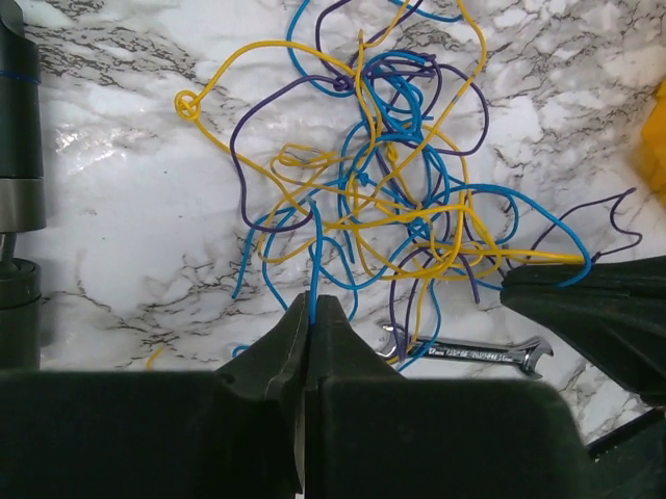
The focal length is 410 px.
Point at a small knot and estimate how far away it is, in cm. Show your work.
Position in the image: (188, 108)
Opposite edges: (187, 90), (187, 120)
Span in the image = 120 - 90 = 30 px
True span ~ 1.2 cm
Distance = focal length * true span / span in the image = 410 * 1.2 / 30 = 16.4 cm
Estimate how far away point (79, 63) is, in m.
0.15
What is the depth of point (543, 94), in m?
0.25
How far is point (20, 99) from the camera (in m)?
0.13
